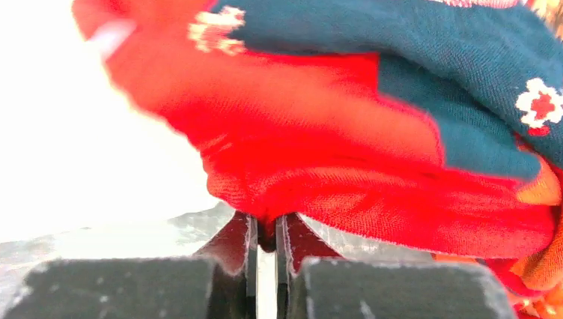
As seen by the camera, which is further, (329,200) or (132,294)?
(329,200)

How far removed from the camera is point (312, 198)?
12.3 cm

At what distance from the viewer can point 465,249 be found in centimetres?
12.8

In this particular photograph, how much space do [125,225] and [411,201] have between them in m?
0.31

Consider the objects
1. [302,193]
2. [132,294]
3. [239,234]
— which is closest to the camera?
[132,294]

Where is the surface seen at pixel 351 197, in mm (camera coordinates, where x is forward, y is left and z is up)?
(128, -27, -15)

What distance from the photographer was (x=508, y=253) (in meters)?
0.13

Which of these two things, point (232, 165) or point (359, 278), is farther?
point (232, 165)

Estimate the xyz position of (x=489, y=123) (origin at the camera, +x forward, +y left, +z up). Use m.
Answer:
(0.138, -0.087, 0.015)

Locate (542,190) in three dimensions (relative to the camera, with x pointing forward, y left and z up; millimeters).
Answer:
(131, -104, -12)

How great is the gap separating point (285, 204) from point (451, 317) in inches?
3.51

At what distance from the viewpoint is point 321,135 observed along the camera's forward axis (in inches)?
5.09

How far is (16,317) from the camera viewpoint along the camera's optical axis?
0.097 ft

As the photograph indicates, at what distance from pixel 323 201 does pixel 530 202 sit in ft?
0.28

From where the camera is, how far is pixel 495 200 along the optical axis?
13.1 centimetres

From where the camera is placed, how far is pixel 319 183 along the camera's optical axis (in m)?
0.12

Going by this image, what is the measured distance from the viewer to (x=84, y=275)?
32 mm

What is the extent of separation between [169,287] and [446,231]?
0.407 feet

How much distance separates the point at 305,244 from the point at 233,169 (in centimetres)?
5.0

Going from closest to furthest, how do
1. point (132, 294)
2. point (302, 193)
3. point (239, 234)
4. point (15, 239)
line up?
point (132, 294), point (239, 234), point (302, 193), point (15, 239)

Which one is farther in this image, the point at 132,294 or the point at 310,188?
the point at 310,188

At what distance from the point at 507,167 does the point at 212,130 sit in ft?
0.39

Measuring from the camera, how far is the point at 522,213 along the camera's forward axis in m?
0.13
